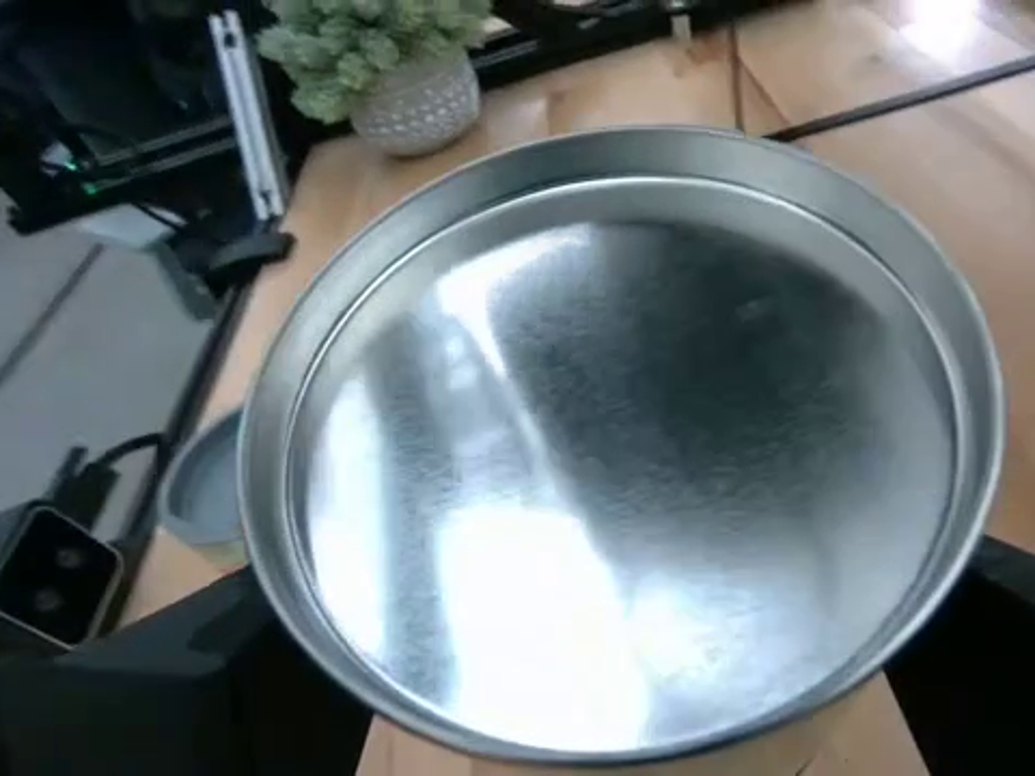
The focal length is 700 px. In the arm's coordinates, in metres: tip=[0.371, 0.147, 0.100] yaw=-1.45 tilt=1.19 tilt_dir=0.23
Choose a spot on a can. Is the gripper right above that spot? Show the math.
Can: pixel (615, 434)
Where the gripper would land: (633, 512)
Error right in the image ≈ 0.002 m
Error up in the image ≈ 0.001 m
Image right, in the arm's axes = (cos(yaw), sin(yaw)) = (cos(-1.45), sin(-1.45)) = (0.121, -0.993)
Image up, in the arm's axes = (-sin(yaw), cos(yaw)) = (0.993, 0.121)
Move = error right * image right + error up * image up = 0.002 * (0.121, -0.993) + 0.001 * (0.993, 0.121) = (0.001, -0.002) m
Target = tip + move = (0.371, 0.147) + (0.001, -0.002) = (0.372, 0.145) m
Length of the move = sqrt(0.001^2 + (-0.002)^2) = 0.002 m
Lined up (within 0.02 m)? 0.002 < 0.02, so yes
